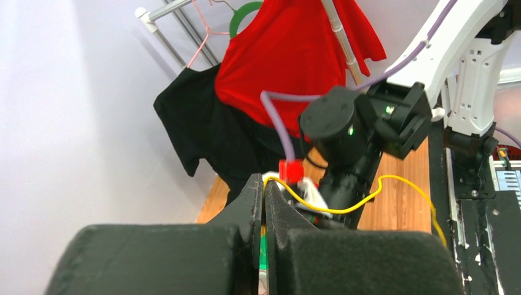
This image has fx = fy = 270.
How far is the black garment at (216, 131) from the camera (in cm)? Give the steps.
Physical size ≈ 23.0 cm
Endpoints: (181, 161), (241, 111)
Apparent size = √((241 - 181)² + (161 - 111)²) = 78 px
Distance = focal length · physical size / apparent size = 270 · 23.0 / 78 = 79.6 cm
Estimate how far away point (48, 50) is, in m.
0.590
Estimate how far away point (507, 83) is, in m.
0.708
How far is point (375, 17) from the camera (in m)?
0.714
